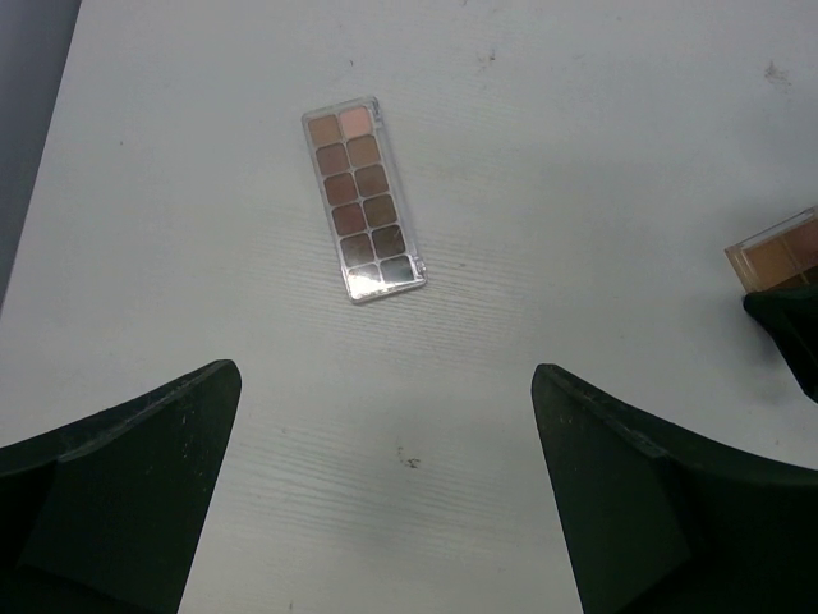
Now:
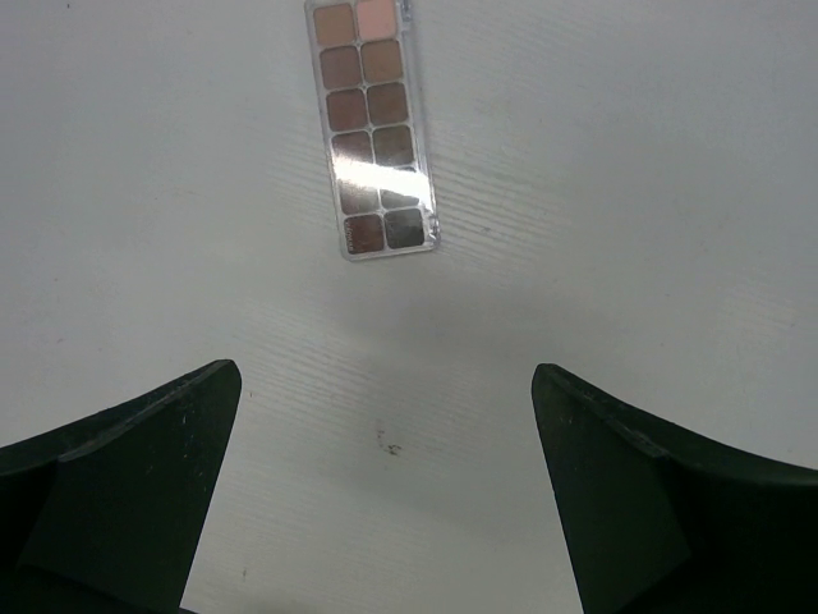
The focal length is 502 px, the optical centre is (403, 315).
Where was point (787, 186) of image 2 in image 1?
[688, 202]
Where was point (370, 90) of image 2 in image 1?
[356, 172]
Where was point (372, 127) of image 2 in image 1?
[362, 198]
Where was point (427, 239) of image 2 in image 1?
[416, 278]
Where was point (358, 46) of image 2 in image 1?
[344, 143]
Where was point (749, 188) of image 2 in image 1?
[660, 207]
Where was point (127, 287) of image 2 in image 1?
[170, 350]
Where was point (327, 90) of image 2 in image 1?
[324, 176]
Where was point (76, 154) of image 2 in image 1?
[126, 248]
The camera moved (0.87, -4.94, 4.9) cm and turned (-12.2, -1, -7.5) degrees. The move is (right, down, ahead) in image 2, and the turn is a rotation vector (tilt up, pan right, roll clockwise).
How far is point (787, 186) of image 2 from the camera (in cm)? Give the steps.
In image 1: (688, 202)
Lens distortion: small
Corrected for the turn = (688, 202) rotated by (12.2, 1, 7.5) degrees = (740, 124)
Disparity in y = 124 - 186 = -62 px
Pixels from centre = 124 - 315 = -191 px
Depth = (focal length * move down - pixels from centre * move ahead) / disparity = (502 * (-4.94) - (-191) * 4.9) / (-62) = (-2479.88 - (-935.9)) / (-62) = -1543.98 / (-62) = 24.9 cm
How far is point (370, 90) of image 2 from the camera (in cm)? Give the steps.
In image 1: (356, 172)
Lens distortion: small
Corrected for the turn = (356, 172) rotated by (12.2, 1, 7.5) degrees = (389, 43)
Disparity in y = 43 - 90 = -47 px
Pixels from centre = 43 - 315 = -272 px
Depth = (focal length * move down - pixels from centre * move ahead) / disparity = (502 * (-4.94) - (-272) * 4.9) / (-47) = (-2479.88 - (-1332.8)) / (-47) = -1147.08 / (-47) = 24.4 cm
